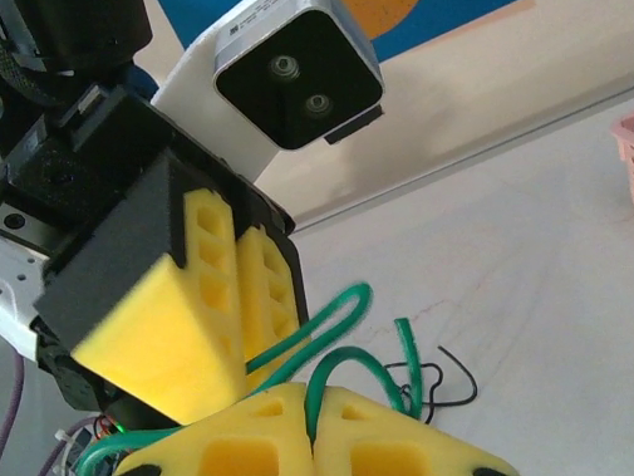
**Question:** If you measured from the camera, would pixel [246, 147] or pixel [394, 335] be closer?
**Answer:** pixel [246, 147]

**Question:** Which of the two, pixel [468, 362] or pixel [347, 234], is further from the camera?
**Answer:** pixel [347, 234]

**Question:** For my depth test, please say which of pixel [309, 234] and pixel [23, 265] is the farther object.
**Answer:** pixel [309, 234]

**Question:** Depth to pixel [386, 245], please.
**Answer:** 53.1 centimetres

